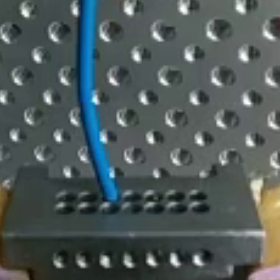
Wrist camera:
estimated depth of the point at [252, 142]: 29 cm.
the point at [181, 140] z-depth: 30 cm.
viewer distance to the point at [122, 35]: 27 cm.
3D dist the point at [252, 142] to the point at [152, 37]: 6 cm.
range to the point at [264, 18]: 25 cm.
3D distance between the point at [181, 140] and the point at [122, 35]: 5 cm.
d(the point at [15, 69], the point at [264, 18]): 10 cm.
